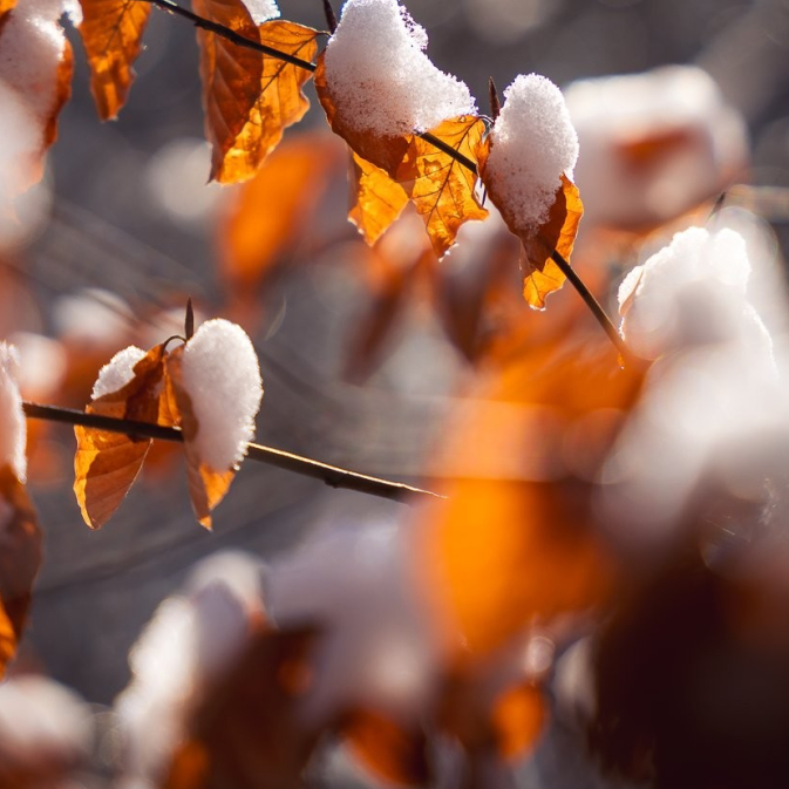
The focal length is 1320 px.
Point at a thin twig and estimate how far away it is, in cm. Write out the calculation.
Position in the image: (254, 451)
Edge pixels: (25, 405), (439, 495)
Apparent size = √((439 - 25)² + (495 - 405)²) = 424 px
Actual size ≈ 11.7 cm
Depth = focal length · actual size / apparent size = 1320 · 11.7 / 424 = 36.4 cm
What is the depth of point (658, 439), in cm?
39.4
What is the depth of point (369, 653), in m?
0.475
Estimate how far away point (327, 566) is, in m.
0.498
